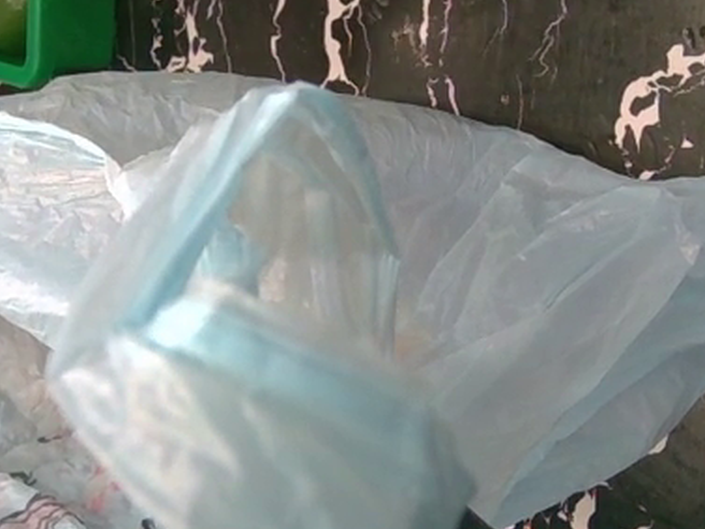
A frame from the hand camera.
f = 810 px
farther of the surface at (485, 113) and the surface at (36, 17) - The surface at (36, 17).
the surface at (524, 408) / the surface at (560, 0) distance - 18cm.
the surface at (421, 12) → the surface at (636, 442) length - 20cm.
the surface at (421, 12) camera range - 36cm.
